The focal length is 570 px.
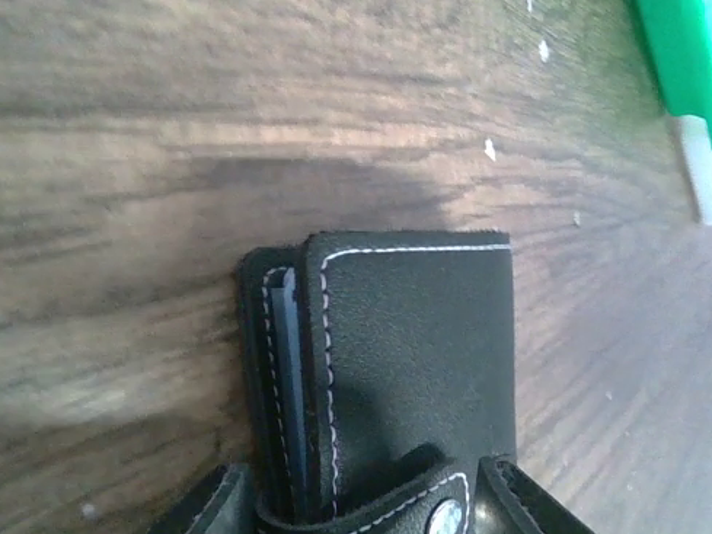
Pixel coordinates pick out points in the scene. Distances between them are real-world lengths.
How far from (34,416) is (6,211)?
27mm

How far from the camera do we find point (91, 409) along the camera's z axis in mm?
80

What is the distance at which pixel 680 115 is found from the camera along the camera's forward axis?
354mm

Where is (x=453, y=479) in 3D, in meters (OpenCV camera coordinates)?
(0.019, 0.041, 0.107)

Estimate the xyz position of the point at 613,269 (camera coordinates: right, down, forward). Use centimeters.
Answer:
(12.1, 0.1, 26.5)

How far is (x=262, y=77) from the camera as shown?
10.7 centimetres

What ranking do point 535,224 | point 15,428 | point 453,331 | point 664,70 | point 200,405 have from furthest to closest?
point 664,70, point 535,224, point 453,331, point 200,405, point 15,428

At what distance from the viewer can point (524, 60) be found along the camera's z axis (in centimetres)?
19.7

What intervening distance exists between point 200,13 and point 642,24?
298 millimetres

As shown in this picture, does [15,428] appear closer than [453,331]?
Yes

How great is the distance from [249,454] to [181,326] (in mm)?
27

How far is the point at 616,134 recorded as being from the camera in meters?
0.276

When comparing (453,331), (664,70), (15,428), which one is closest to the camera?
(15,428)

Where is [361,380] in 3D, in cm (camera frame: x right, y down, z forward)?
(0.1, 1.9, 9.5)

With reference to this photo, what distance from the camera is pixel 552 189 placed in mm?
212

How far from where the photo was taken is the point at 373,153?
0.131m

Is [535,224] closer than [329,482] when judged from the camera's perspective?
No

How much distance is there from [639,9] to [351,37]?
25.2 centimetres

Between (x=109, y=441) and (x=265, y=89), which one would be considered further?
(x=265, y=89)

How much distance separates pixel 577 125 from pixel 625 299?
0.095 meters

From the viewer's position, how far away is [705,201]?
1.365ft

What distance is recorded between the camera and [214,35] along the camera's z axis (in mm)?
99

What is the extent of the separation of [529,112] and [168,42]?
14.0 centimetres
